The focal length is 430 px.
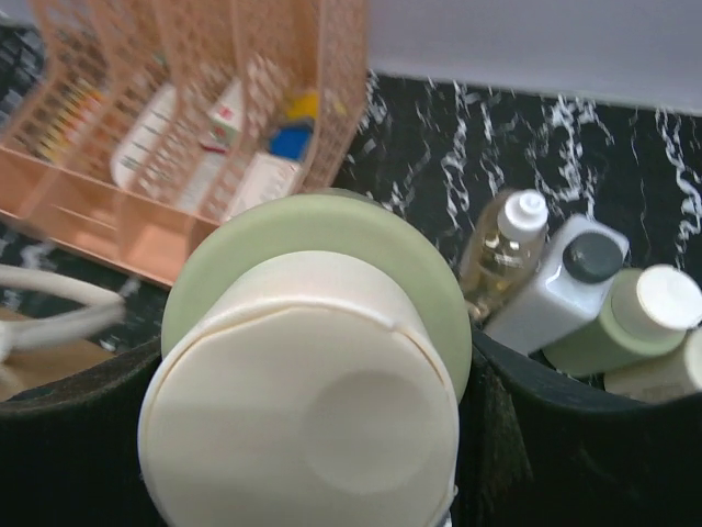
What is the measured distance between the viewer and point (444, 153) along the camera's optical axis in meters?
0.536

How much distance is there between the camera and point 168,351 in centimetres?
10.1

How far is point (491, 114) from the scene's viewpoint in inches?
21.90

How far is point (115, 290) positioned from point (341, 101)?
1.057ft

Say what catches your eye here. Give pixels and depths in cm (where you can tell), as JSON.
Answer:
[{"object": "cream cap", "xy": [313, 372], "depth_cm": 7.2}, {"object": "white squarish bottle", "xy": [565, 282], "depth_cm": 29.7}, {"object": "clear bottle", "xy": [507, 245]}]

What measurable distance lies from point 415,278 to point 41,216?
1.532ft

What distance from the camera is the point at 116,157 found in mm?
500

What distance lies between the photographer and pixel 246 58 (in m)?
0.397

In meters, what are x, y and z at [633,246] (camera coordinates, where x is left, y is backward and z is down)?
(-0.318, -0.482, -0.024)

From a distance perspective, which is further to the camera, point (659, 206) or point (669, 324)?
point (659, 206)

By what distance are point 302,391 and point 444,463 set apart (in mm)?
29

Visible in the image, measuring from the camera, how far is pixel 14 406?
0.211 feet

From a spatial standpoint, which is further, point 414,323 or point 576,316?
point 576,316

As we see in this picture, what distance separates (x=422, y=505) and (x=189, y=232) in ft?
1.245

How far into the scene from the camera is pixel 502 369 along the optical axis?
0.089 meters

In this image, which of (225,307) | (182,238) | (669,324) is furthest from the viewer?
(182,238)

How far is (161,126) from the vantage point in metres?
0.520

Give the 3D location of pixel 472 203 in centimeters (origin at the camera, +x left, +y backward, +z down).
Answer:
(-14.2, -50.8, -7.5)
